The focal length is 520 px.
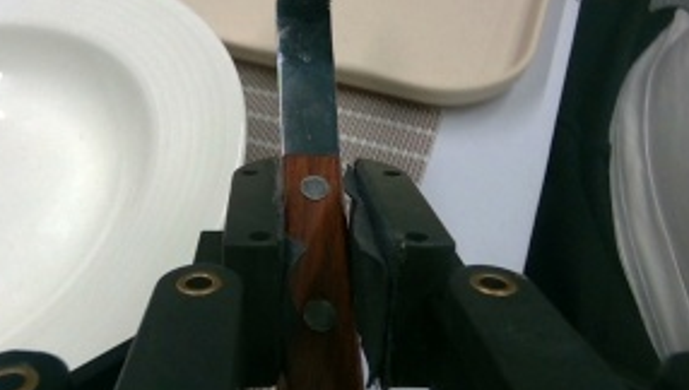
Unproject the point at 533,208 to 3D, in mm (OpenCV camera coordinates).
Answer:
(61, 5, 178)

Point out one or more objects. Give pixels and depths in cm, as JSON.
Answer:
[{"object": "wood-handled knife", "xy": [309, 119], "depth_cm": 11.7}, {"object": "beige tray", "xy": [446, 20], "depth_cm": 23.8}]

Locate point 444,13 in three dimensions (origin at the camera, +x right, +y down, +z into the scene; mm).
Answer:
(43, -79, 240)

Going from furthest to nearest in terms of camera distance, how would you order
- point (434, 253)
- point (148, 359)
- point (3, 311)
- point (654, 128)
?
point (654, 128)
point (3, 311)
point (434, 253)
point (148, 359)

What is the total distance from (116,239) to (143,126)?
0.043 meters

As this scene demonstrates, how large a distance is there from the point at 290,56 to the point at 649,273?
0.665 feet

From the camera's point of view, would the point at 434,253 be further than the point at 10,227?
No

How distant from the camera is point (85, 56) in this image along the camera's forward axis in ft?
0.608

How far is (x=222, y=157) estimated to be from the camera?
145mm

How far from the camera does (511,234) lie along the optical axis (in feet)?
0.562

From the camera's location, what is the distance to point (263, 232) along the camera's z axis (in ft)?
0.273

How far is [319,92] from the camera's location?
12.1 cm

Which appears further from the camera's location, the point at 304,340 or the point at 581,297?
the point at 581,297

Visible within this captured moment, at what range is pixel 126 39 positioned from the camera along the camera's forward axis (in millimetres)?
181

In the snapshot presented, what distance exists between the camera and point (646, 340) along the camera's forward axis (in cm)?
23.9

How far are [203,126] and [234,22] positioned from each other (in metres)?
0.097

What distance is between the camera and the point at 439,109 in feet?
0.670

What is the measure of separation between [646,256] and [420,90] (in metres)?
0.136
